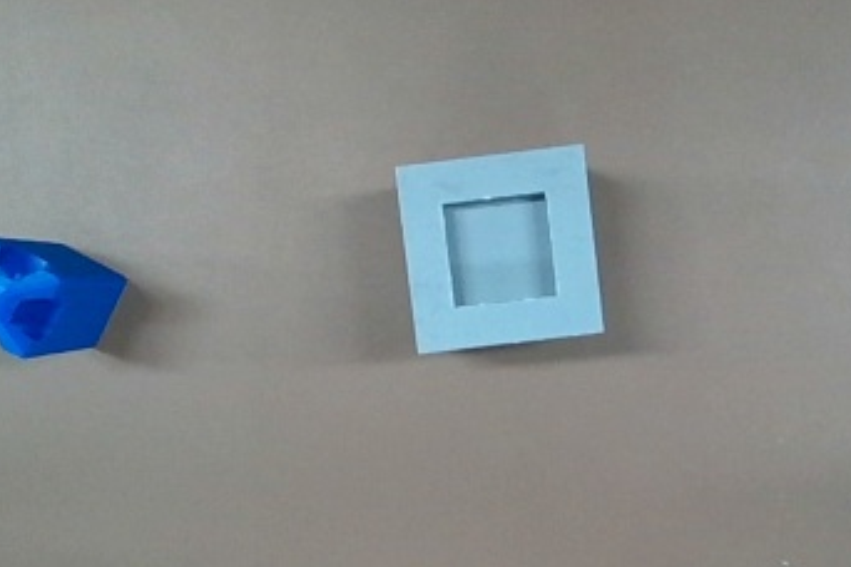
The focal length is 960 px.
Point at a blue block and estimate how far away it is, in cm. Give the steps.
Pixel: (501, 259)
Edges: (489, 155), (511, 345)
Size in the image = sqrt((511 - 489)**2 + (345 - 155)**2) = 191 px
Actual size ~ 9.1 cm
Distance from the camera = focal length * actual size / size in the image = 960 * 9.1 / 191 = 45.7 cm
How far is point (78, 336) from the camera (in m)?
0.509
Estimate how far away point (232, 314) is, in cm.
54.0
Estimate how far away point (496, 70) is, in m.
0.529
